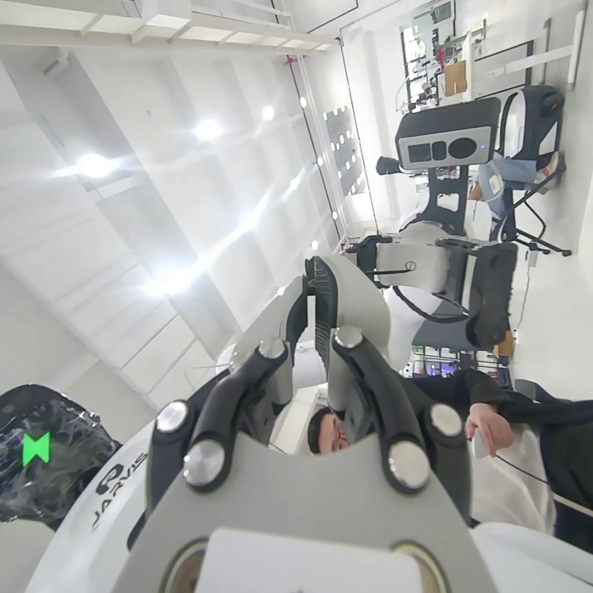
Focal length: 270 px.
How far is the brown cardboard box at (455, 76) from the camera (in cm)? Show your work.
True size ≈ 24.5 cm
Endpoints: (455, 63), (456, 93)
Size in the image = sqrt((456 - 455)^2 + (93 - 63)^2) = 30 px
Distance = focal length * true size / size in the image = 270 * 24.5 / 30 = 220.5 cm
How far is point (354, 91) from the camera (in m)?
5.858
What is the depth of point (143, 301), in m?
3.929
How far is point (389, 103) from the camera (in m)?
5.584
